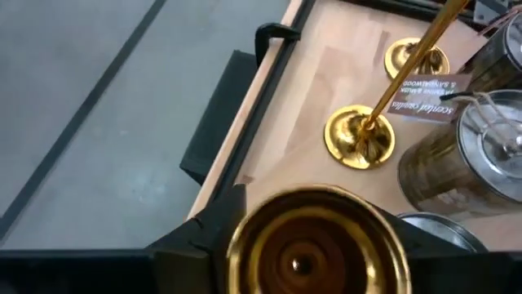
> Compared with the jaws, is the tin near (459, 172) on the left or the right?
right
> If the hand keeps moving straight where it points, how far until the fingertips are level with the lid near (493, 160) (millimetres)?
50 mm
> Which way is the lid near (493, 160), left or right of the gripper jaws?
right
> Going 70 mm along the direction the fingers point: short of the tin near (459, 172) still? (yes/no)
no
